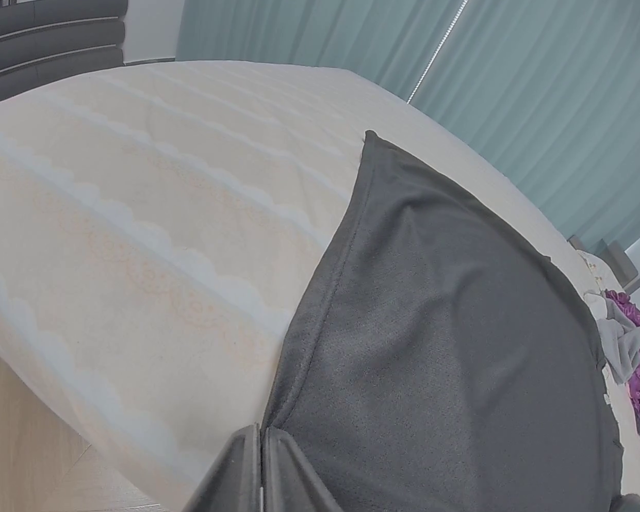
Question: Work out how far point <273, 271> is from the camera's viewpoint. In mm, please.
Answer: About 147 mm

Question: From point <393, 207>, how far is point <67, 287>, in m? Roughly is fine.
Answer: About 0.25 m

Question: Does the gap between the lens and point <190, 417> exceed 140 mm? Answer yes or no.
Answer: No

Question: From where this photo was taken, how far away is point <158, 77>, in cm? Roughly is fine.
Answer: About 28 cm

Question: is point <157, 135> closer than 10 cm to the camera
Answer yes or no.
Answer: No

